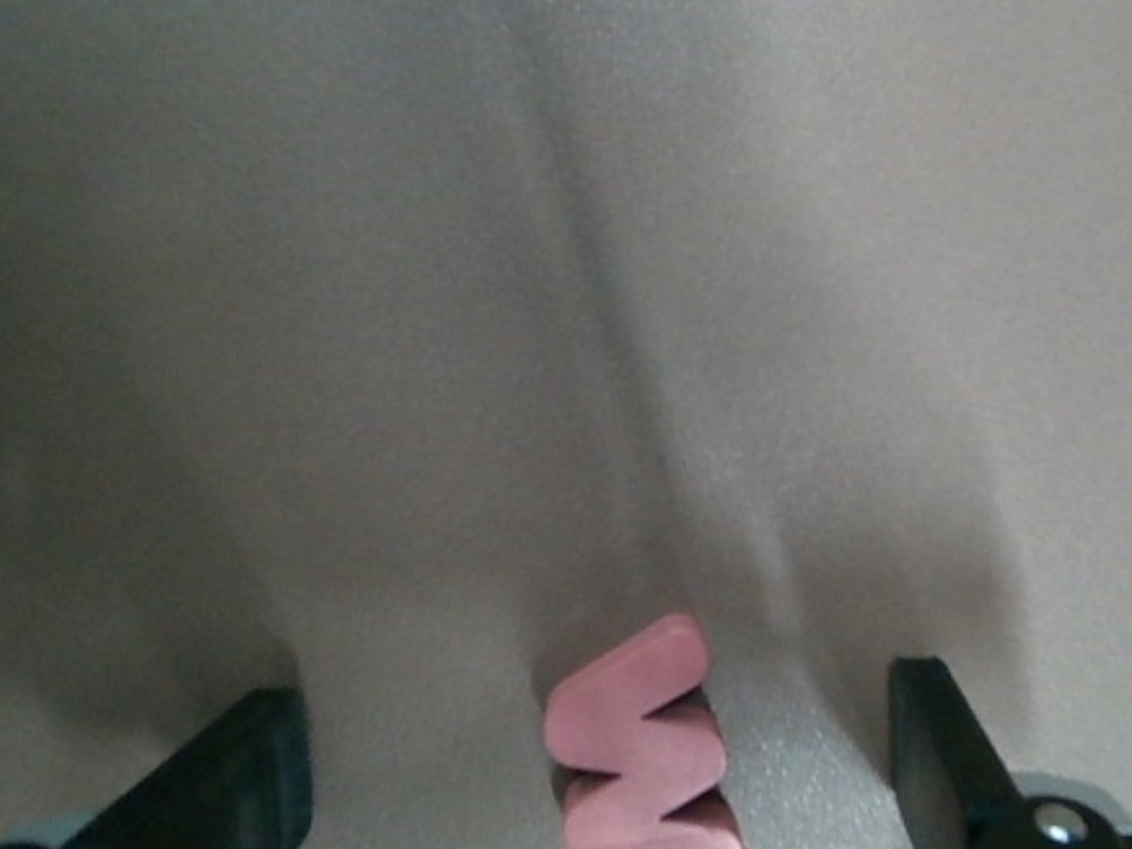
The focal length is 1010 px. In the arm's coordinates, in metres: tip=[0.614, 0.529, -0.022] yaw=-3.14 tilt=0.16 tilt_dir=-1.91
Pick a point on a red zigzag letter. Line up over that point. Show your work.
Red zigzag letter: at (648, 821)
Where the gripper would land: (597, 674)
Gap right in the picture ≈ 0.007 m
Gap up in the picture ≈ -0.011 m
Picture right, in the arm's axes = (cos(yaw), sin(yaw)) = (cos(-3.14), sin(-3.14)) = (-1.000, -0.002)
Picture up, in the arm's axes = (-sin(yaw), cos(yaw)) = (0.002, -1.000)
Move = gap right · picture right + gap up · picture up = 0.007 · (-1.000, -0.002) + (-0.011) · (0.002, -1.000) = (-0.007, 0.011) m
New position = tip + move = (0.614, 0.529) + (-0.007, 0.011) = (0.607, 0.540) m
Distance to move = √((-0.007)² + 0.011²) = 0.013 m
Lined up before the move (within 0.02 m)? 0.013 < 0.02, so yes
